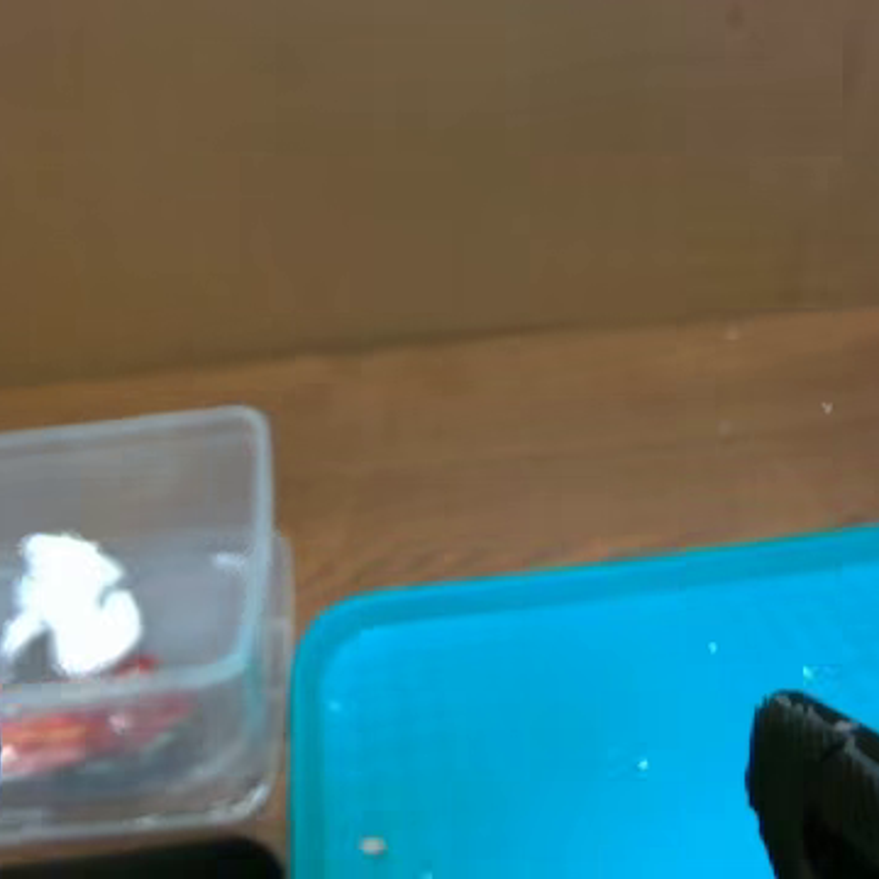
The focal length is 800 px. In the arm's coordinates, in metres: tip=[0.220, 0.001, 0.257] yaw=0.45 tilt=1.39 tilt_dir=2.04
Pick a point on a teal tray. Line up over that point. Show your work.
Teal tray: at (523, 706)
Where the gripper would land: below the image
Offset right in the image ~ 0.051 m
Offset up in the image ~ 0.184 m
Image right, in the arm's axes = (cos(yaw), sin(yaw)) = (cos(0.45), sin(0.45)) = (0.900, 0.435)
Image up, in the arm's axes = (-sin(yaw), cos(yaw)) = (-0.435, 0.900)
Move = offset right * image right + offset up * image up = 0.051 * (0.900, 0.435) + 0.184 * (-0.435, 0.900) = (-0.034, 0.188) m
New position = tip + move = (0.220, 0.001) + (-0.034, 0.188) = (0.186, 0.189) m
Length of the move = sqrt((-0.034)**2 + 0.188**2) = 0.191 m
Lined up before the move (within 0.02 m)? 0.191 >= 0.02, so no
